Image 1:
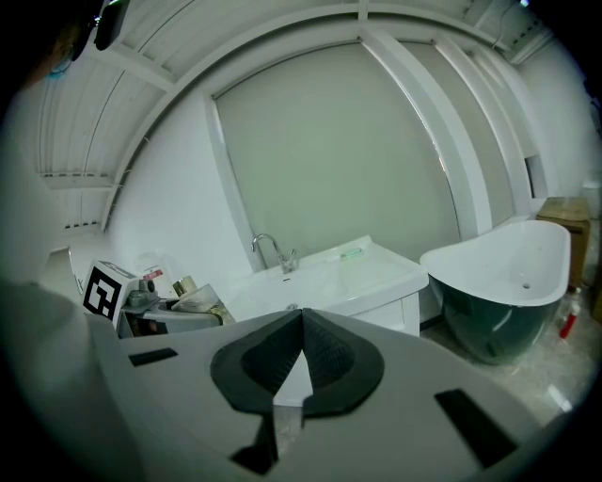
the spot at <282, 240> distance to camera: 103.7 cm
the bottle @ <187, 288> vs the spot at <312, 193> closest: the bottle @ <187, 288>
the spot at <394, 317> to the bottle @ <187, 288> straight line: 47.8 cm
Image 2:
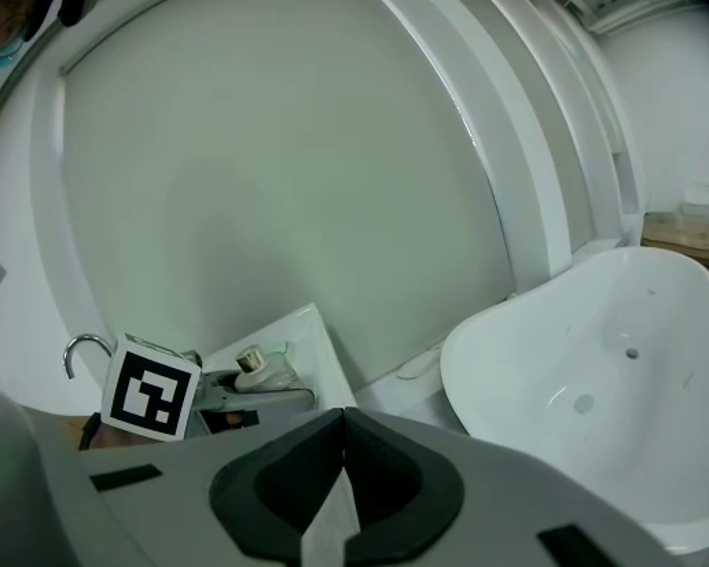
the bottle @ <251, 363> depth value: 19.5 cm
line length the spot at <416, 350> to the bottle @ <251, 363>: 66.0 cm
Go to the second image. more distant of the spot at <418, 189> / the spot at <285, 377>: the spot at <418, 189>
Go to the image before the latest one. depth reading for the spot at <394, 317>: 32.9 cm
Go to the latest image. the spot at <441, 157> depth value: 67.4 cm
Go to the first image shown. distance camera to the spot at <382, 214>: 89.0 cm
